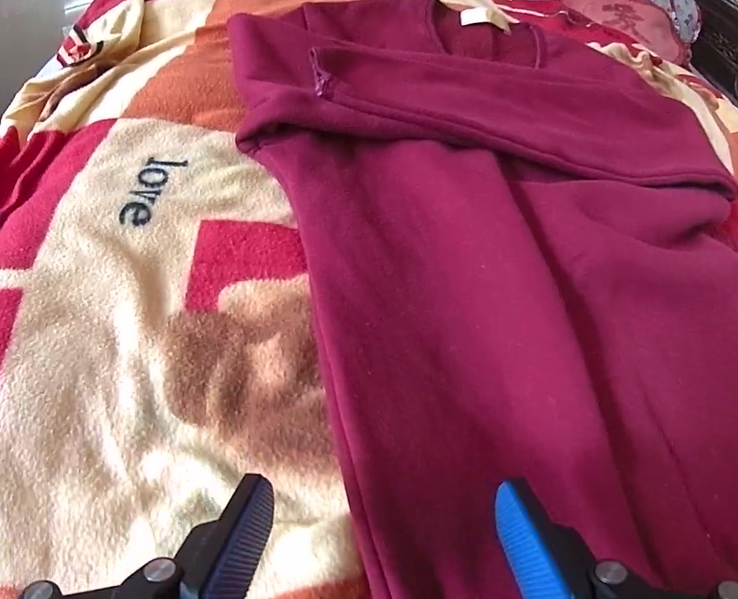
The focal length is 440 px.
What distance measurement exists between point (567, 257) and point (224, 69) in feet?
0.867

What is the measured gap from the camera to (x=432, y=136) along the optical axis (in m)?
0.256

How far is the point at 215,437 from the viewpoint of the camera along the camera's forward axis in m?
0.149

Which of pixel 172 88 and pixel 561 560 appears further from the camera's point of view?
pixel 172 88

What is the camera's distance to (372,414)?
0.505 ft

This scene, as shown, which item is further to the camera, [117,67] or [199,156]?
[117,67]

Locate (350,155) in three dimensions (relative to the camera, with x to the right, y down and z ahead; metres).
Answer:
(-0.011, -0.085, 0.249)

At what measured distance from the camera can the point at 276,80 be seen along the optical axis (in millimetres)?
247

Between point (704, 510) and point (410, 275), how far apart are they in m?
0.188

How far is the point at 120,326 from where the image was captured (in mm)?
165

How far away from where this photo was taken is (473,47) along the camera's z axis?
337 millimetres

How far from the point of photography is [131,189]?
8.07 inches

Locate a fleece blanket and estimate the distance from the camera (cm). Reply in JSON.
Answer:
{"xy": [100, 323], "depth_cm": 16.4}

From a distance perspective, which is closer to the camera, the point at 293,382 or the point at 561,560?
the point at 561,560

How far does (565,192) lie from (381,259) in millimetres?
139

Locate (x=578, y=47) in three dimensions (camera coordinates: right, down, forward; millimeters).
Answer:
(200, -259, 349)

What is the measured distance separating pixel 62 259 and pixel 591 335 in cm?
25.9

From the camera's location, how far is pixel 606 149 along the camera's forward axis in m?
0.291
